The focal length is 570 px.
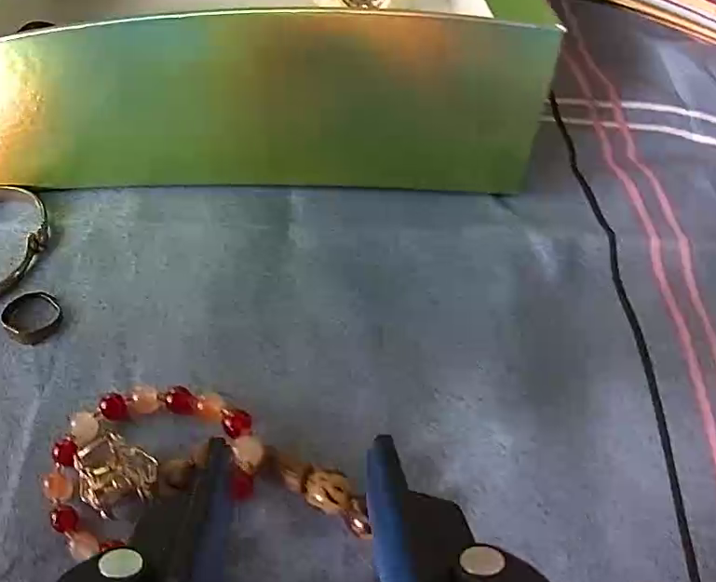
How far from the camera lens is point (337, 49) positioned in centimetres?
16.5

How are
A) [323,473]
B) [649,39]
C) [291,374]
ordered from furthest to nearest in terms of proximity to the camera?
[649,39] > [291,374] > [323,473]

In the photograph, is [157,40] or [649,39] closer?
[157,40]

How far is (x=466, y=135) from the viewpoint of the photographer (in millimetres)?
193

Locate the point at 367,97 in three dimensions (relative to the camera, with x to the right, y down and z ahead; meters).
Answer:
(0.004, -0.063, 0.179)

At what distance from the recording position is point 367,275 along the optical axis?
18.9 cm

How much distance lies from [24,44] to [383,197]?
0.139m

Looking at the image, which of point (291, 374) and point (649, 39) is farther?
point (649, 39)

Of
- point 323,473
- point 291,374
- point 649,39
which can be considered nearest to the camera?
point 323,473

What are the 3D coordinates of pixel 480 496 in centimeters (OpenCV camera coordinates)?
(3.4, 5.4, 14.4)

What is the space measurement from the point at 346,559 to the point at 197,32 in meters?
0.154

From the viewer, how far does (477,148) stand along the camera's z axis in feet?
0.645

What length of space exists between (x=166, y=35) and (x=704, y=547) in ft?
0.728

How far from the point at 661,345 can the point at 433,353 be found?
0.082 metres

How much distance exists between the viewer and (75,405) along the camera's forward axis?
15.3cm

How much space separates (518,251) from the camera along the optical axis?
0.198m

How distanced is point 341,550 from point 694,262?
0.172 m

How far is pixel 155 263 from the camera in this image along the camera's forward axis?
0.616 ft

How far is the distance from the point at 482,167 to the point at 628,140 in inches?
3.81

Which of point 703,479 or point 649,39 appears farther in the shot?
point 649,39

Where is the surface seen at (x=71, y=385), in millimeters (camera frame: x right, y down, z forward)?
(-87, 28, 157)

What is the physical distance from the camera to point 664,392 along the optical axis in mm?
166

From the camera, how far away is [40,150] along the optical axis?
0.189 metres
